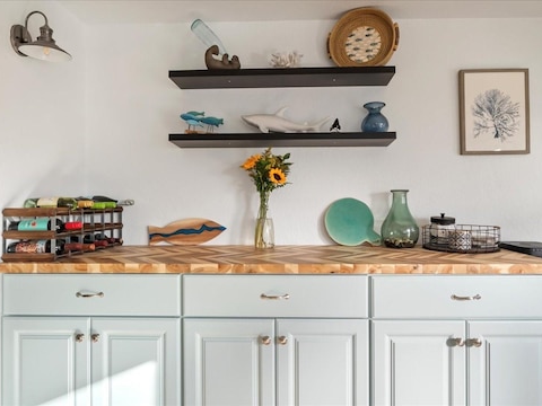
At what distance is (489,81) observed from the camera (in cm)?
193

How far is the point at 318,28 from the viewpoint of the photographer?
6.71 feet

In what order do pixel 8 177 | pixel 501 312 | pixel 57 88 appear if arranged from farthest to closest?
1. pixel 57 88
2. pixel 8 177
3. pixel 501 312

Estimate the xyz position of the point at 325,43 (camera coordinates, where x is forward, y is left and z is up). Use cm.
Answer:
(203, -33, 95)

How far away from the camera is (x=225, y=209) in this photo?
2115 mm

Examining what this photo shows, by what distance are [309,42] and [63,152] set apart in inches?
60.7

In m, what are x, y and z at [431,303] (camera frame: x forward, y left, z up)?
(1.41, -0.68, -0.43)

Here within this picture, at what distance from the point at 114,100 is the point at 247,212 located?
1059 mm

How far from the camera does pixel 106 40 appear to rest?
2.17 metres

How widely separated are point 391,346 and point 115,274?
1.22 m

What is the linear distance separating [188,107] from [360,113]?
1.04 meters

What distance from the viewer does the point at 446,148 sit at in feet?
6.49

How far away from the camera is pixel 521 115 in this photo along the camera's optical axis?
6.26 feet

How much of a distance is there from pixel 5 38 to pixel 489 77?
248 cm

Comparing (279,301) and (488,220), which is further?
(488,220)

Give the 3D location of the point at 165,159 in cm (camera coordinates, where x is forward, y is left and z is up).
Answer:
(214, 63, 26)

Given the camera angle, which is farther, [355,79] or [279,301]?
[355,79]

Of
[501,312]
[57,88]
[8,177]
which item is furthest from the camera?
[57,88]

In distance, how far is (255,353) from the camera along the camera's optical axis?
149 centimetres

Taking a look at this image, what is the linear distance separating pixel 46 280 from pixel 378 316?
4.72 feet

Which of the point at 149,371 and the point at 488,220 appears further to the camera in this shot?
the point at 488,220

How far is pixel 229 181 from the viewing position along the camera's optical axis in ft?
6.94

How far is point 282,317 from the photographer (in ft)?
4.84
